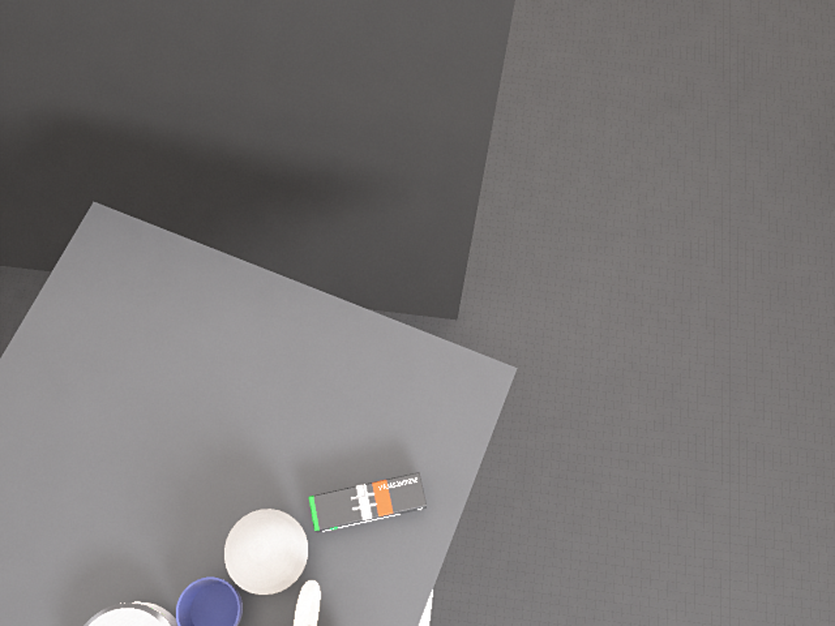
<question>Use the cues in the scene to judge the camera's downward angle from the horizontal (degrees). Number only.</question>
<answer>71</answer>
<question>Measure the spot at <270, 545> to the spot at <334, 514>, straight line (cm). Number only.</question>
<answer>6.6</answer>
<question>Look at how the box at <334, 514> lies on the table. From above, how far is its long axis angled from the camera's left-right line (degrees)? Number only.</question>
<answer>12</answer>
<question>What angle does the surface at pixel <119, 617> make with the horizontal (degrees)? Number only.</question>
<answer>0</answer>
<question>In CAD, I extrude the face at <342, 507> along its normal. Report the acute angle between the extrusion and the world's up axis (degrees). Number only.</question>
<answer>0</answer>
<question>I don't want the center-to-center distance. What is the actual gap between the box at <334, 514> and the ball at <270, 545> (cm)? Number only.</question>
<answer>0.8</answer>
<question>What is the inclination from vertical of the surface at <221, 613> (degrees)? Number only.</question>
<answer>90</answer>
